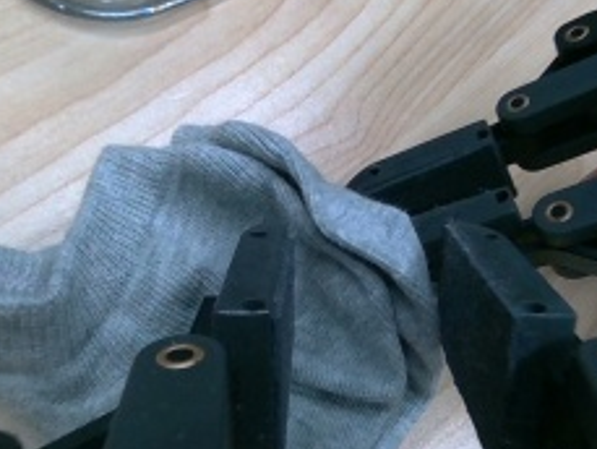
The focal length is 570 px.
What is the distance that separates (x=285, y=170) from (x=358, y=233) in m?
0.018

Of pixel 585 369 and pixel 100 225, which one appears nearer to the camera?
pixel 585 369

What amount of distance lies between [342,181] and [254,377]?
99 mm

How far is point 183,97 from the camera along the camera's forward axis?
16.5 centimetres

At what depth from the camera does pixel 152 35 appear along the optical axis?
0.572 feet

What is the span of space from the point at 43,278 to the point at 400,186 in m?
0.074

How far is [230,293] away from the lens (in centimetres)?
7.5

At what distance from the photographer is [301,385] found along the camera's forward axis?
107mm

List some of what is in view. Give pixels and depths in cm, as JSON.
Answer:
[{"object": "crumpled grey sock", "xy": [152, 262], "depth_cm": 10.6}]

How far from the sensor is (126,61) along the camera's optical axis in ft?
0.548

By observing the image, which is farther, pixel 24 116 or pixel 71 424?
pixel 24 116

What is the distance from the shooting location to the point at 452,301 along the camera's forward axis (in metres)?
0.092

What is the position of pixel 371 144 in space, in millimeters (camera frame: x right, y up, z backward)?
(22, 24, -173)

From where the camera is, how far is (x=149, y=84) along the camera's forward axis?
165 millimetres

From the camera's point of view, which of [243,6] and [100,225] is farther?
[243,6]

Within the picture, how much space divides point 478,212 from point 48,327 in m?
0.078

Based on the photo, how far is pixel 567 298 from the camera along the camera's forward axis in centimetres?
16.2

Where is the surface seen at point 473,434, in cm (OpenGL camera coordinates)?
(4.2, -5.1, -13.4)
